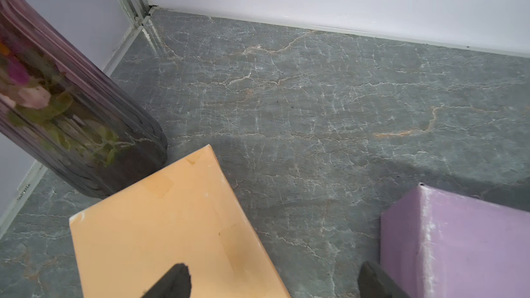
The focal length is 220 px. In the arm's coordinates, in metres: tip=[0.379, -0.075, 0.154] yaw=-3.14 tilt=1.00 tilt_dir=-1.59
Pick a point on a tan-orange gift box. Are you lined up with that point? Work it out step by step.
Tan-orange gift box: at (175, 219)
Where the gripper would land if it went straight down: (266, 281)
Offset right in the picture ≈ -0.077 m
Offset up in the picture ≈ 0.042 m
Picture right, in the arm's axes = (cos(yaw), sin(yaw)) = (cos(-3.14), sin(-3.14)) = (-1.000, -0.002)
Picture up, in the arm's axes = (-sin(yaw), cos(yaw)) = (0.002, -1.000)
Move = offset right × picture right + offset up × picture up = -0.077 × (-1.000, -0.002) + 0.042 × (0.002, -1.000) = (0.077, -0.042) m
Goal = tip + move = (0.379, -0.075) + (0.077, -0.042) = (0.456, -0.117) m
Distance to move = √(0.077² + (-0.042)²) = 0.088 m
Lined up (within 0.02 m)? 0.088 ≥ 0.02, so no
